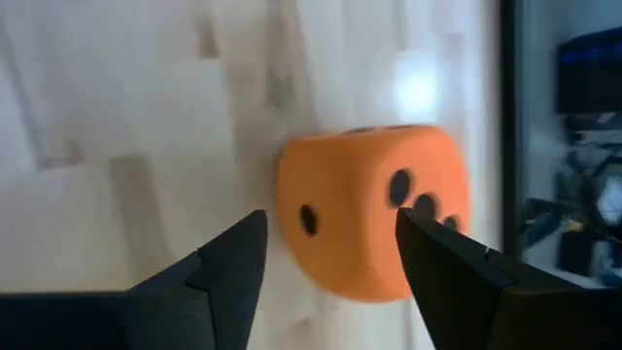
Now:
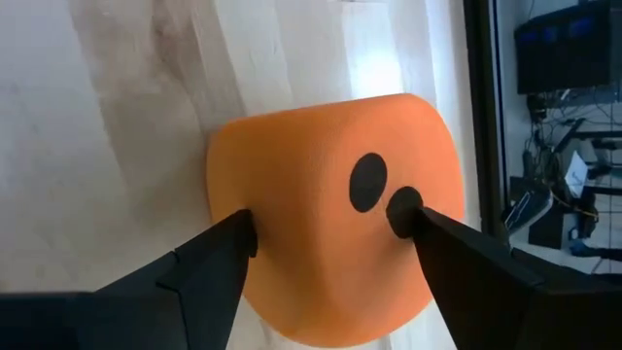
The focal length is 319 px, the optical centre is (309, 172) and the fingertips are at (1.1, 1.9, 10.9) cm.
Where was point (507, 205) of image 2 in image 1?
[523, 223]
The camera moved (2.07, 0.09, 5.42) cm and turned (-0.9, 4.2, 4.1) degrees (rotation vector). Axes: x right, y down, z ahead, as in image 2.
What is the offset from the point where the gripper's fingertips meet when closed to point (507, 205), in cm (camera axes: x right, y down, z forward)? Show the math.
Same point in image 1: (523, 223)
Lens distortion: small, but the point shifts too little to triangulate reliably
Depth by eye ≈ 29.1 cm
Right of the camera ≈ 18.3 cm
Down from the camera ≈ 3.0 cm
From the fingertips = (right, down, depth) − fingertips = (18.3, 3.0, 29.1) − (1.1, 1.9, 10.9) = (17.2, 1.1, 18.2) cm
Would closing now pinch that exact spot? no
